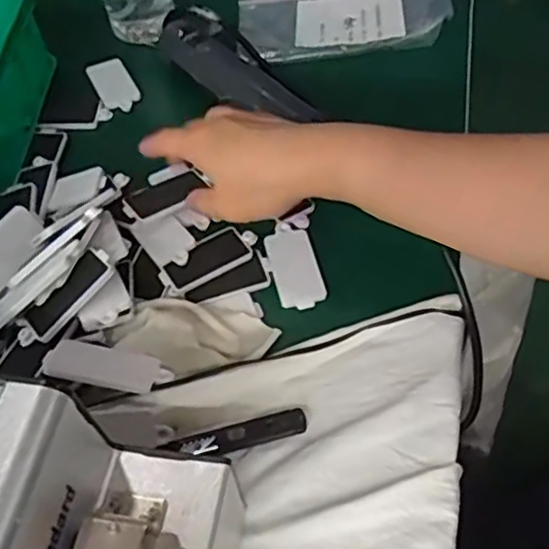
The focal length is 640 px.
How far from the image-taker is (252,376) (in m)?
0.40

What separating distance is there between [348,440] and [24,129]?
35.3 centimetres

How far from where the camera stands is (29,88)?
0.54 meters

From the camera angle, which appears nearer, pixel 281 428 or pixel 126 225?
pixel 281 428

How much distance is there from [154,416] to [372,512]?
135 mm

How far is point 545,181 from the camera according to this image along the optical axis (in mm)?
363

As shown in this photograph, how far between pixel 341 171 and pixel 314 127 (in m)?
0.03

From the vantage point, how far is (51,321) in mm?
398

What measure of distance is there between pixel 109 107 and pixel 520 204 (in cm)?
35.4

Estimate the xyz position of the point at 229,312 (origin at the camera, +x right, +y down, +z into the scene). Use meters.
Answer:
(-0.030, 0.025, 0.430)

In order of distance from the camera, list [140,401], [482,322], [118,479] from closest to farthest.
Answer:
[118,479], [140,401], [482,322]

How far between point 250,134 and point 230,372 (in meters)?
0.15

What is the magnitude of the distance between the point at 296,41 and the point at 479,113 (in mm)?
1344

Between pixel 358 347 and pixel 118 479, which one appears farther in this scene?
pixel 358 347

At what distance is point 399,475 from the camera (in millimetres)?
362

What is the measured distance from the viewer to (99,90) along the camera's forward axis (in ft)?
1.86

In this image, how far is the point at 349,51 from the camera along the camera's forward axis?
564 millimetres

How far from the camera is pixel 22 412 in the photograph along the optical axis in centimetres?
24.9

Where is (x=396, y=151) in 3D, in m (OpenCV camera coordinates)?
(0.073, -0.073, 0.374)

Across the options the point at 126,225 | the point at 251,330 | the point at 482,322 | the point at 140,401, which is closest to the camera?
the point at 140,401

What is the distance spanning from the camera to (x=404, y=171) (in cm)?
37.8

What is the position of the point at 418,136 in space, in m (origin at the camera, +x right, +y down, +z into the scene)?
(0.087, -0.083, 0.379)

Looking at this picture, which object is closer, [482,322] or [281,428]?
[281,428]
